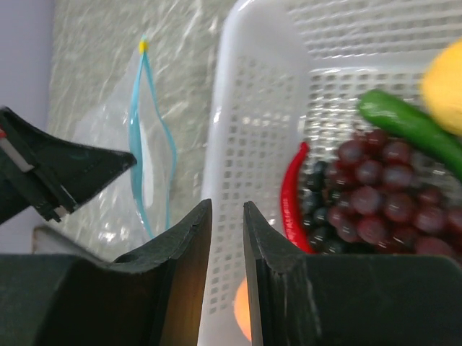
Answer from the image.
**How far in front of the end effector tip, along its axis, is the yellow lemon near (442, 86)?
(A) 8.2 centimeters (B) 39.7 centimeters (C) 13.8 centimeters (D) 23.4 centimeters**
(A)

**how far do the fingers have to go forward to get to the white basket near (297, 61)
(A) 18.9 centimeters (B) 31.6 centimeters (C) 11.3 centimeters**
(A)

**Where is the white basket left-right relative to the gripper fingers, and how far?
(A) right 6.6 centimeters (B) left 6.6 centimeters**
(A)

